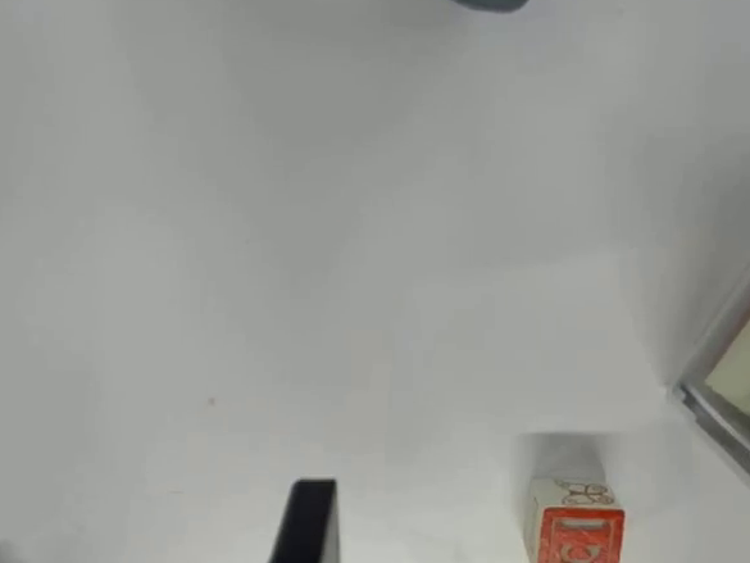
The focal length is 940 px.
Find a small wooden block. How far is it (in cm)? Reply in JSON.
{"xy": [575, 513], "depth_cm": 33.3}
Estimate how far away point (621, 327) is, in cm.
34.8
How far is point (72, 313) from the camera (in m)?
0.338
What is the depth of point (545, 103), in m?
0.323
